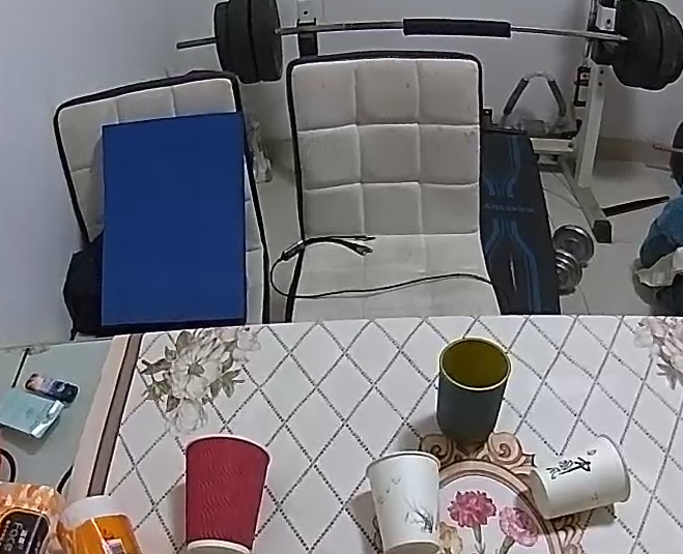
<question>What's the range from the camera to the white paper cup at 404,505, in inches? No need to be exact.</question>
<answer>Close to 23 inches.</answer>
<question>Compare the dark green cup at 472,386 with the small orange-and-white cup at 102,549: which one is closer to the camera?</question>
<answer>Should be the small orange-and-white cup.</answer>
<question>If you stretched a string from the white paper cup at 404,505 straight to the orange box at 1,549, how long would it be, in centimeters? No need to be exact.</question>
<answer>I'd say 43 centimeters.</answer>
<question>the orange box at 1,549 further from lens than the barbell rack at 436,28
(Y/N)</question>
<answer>N</answer>
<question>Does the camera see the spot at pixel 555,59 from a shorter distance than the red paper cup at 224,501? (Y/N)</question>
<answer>N</answer>
